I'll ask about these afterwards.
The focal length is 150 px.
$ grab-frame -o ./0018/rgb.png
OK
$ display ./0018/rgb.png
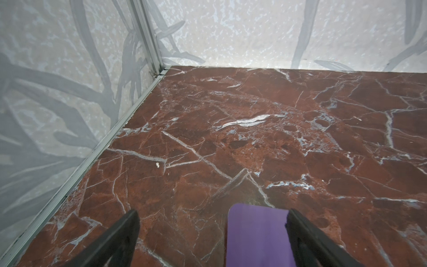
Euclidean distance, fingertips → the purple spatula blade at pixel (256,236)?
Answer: 0.063 m
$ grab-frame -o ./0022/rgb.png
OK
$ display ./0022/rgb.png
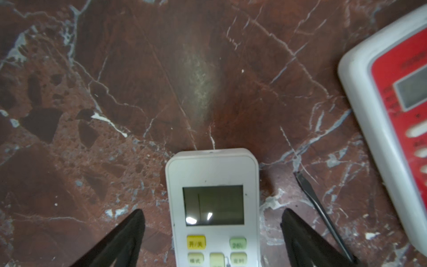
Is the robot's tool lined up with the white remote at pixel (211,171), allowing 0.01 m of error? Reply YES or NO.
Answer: NO
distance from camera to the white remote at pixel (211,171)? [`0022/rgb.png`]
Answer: 0.088 m
